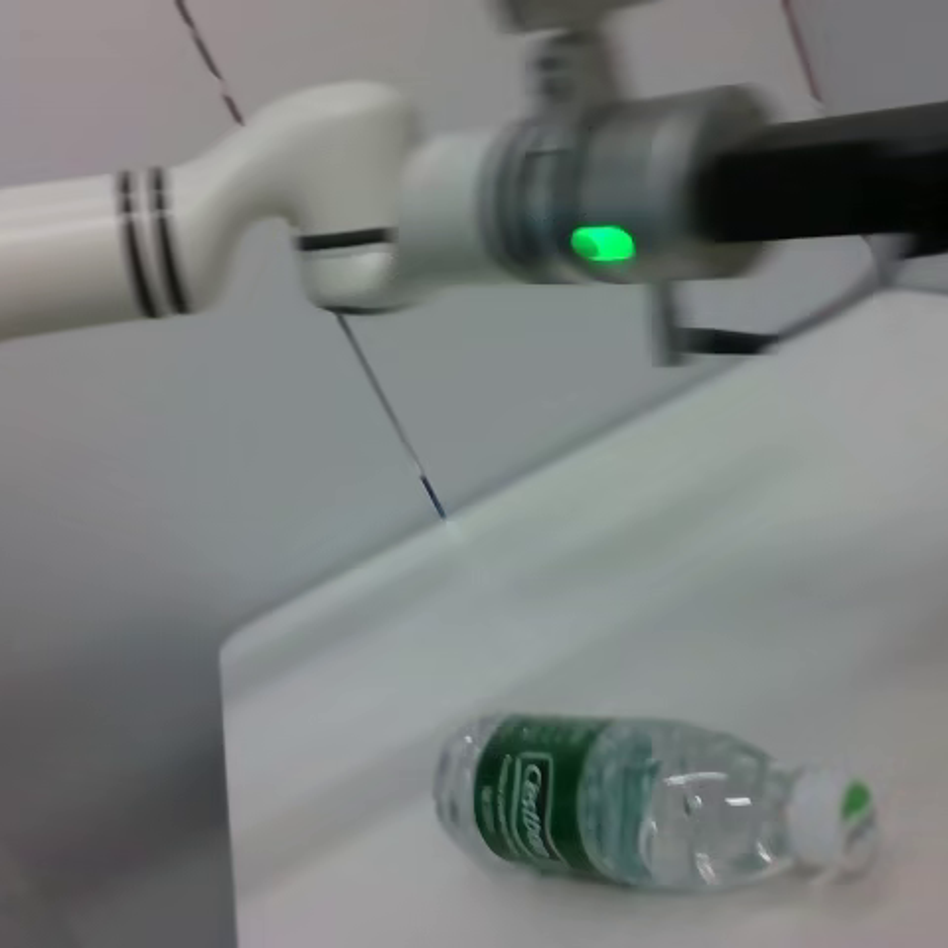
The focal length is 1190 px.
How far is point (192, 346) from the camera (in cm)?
81.4
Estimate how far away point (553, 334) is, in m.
0.897
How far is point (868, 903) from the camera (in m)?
0.407
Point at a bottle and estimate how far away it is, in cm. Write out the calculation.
Location: (656, 818)
Edge pixels: (648, 890), (661, 720)
Span in pixels = √((661 - 648)² + (890 - 720)²) = 170 px
Physical span ≈ 6.1 cm
Distance from the camera = focal length · physical span / span in pixels = 1190 · 6.1 / 170 = 42.7 cm
